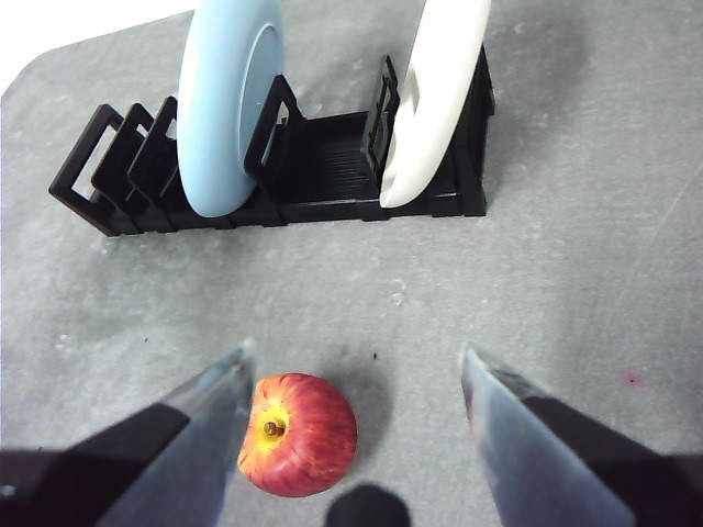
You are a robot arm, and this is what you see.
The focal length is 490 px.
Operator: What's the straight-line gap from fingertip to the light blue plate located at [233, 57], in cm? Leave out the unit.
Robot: 25.5
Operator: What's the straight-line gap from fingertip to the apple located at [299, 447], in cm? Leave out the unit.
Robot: 15.6
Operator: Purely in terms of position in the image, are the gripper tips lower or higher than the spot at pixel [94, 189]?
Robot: lower
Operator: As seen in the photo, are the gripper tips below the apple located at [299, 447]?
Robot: no
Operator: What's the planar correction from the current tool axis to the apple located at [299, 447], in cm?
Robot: 3.2 left, 11.8 down
